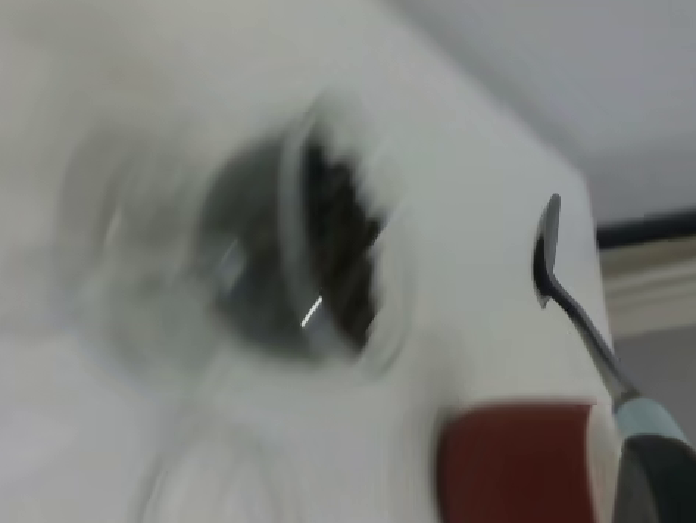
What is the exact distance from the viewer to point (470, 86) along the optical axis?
670 mm

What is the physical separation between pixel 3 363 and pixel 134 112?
10.6cm

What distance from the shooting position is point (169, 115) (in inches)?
13.24

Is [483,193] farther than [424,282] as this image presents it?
Yes

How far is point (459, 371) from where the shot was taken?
55.4 cm

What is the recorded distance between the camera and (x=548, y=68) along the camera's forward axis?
2.390ft

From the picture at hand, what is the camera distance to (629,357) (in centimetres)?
168.6

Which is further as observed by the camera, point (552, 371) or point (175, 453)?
point (552, 371)

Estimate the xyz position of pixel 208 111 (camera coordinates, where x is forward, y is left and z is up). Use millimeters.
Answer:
(359, 55, 59)

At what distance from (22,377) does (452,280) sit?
0.353 m

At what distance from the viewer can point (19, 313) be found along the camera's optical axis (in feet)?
0.847

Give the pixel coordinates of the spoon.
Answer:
[581, 326]

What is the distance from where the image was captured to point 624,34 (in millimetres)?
695

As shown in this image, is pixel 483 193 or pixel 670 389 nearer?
pixel 483 193

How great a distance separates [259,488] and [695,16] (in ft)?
1.722

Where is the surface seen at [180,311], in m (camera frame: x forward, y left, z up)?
(0.320, 0.059, -0.018)

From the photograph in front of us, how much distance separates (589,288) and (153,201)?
2.225 feet

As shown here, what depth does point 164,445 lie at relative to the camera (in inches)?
11.90
